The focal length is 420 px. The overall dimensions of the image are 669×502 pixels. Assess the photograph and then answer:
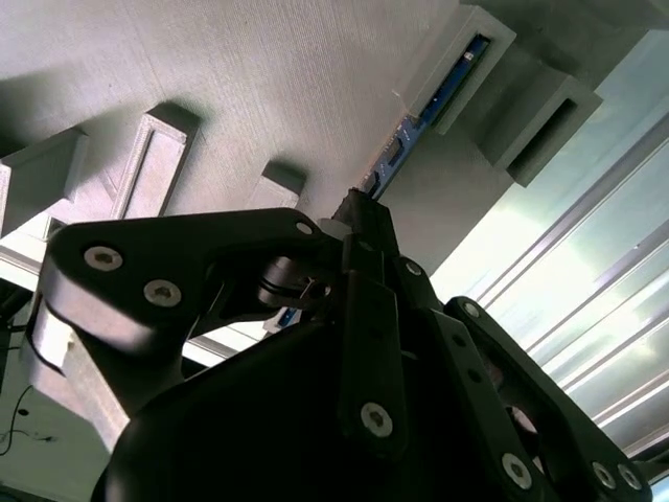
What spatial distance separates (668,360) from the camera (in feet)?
0.729

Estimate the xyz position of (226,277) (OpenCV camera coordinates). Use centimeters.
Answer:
(-2.6, 0.7, 10.2)

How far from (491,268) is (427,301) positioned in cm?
9.4

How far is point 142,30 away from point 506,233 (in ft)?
0.547

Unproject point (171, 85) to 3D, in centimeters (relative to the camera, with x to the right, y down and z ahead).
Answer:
(-6.0, -6.1, 15.4)

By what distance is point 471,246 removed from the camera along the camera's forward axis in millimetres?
190

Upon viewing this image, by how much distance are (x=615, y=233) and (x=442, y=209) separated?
0.081 metres

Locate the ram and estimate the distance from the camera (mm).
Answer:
(395, 152), 151 mm

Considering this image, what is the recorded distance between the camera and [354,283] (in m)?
0.099

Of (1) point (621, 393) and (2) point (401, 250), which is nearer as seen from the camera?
(2) point (401, 250)

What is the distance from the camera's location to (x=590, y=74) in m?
0.147

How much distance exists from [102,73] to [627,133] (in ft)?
0.665

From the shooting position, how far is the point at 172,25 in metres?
0.143

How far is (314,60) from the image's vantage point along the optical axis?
14.7cm

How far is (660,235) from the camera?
0.184m

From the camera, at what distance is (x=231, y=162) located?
169mm

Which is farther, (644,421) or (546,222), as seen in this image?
(644,421)

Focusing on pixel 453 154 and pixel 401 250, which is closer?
pixel 453 154
